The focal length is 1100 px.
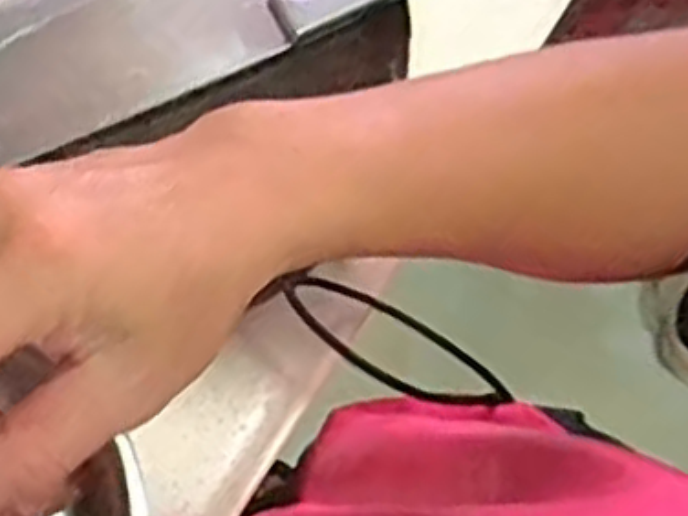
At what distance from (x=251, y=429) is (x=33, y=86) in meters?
0.239

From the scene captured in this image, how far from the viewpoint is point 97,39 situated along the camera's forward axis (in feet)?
2.099

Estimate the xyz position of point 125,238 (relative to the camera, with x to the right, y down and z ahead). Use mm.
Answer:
(-56, -5, 277)

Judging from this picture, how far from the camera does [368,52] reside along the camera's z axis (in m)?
0.663

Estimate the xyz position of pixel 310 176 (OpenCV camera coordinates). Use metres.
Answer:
(-0.010, -0.023, 0.319)

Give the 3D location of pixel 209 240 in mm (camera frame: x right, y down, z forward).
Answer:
(-36, -5, 296)

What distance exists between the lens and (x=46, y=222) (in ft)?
0.856

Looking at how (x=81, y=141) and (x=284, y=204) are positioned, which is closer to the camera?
(x=284, y=204)

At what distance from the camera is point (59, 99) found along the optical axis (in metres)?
0.632

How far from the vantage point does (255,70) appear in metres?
0.654

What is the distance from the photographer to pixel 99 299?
0.890 ft

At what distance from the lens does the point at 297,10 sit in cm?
66.4

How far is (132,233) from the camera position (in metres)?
0.279

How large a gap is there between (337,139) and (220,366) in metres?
0.338

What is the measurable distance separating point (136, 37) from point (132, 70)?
0.065ft

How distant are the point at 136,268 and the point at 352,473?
32.2 cm

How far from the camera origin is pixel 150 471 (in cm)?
61.8

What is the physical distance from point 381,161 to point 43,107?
1.175 feet

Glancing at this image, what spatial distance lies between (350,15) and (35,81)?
0.623 ft
